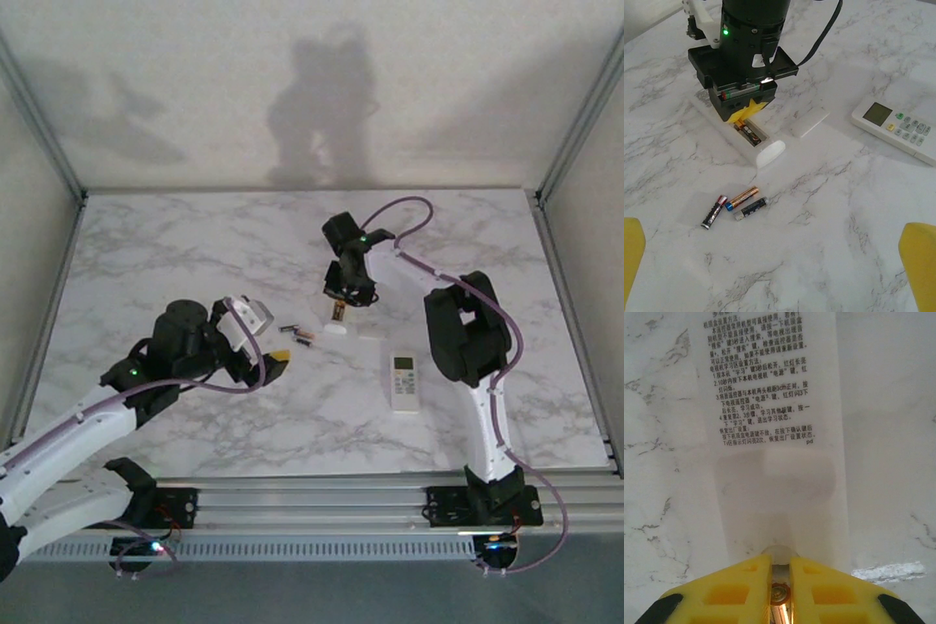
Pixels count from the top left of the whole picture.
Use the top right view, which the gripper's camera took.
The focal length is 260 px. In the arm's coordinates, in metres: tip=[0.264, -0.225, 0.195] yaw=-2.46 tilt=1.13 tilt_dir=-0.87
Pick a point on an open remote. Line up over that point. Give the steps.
Open remote: pixel (757, 146)
Going straight down, the gripper lands at: (783, 294)
Gap right in the picture ~ -0.028 m
Gap up in the picture ~ 0.161 m
Picture right, in the arm's axes = (cos(yaw), sin(yaw)) = (cos(-2.46), sin(-2.46)) = (-0.777, -0.630)
Picture up, in the arm's axes = (-sin(yaw), cos(yaw)) = (0.630, -0.777)
Move = gap right * picture right + gap up * picture up = -0.028 * (-0.777, -0.630) + 0.161 * (0.630, -0.777) = (0.123, -0.107) m
Goal = tip + move = (0.264, -0.225) + (0.123, -0.107) = (0.387, -0.332) m
Length of the move = sqrt(0.123**2 + (-0.107)**2) = 0.163 m
Lined up before the move (within 0.02 m)? 0.163 >= 0.02, so no
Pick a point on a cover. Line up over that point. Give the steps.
Cover: pixel (806, 122)
Going straight down, the gripper lands at: (783, 294)
Gap right in the picture ~ 0.037 m
Gap up in the picture ~ 0.214 m
Picture right, in the arm's axes = (cos(yaw), sin(yaw)) = (cos(-2.46), sin(-2.46)) = (-0.777, -0.630)
Picture up, in the arm's axes = (-sin(yaw), cos(yaw)) = (0.630, -0.777)
Move = gap right * picture right + gap up * picture up = 0.037 * (-0.777, -0.630) + 0.214 * (0.630, -0.777) = (0.106, -0.190) m
Goal = tip + move = (0.264, -0.225) + (0.106, -0.190) = (0.370, -0.415) m
Length of the move = sqrt(0.106**2 + (-0.190)**2) = 0.218 m
Lined up before the move (within 0.02 m)? 0.218 >= 0.02, so no
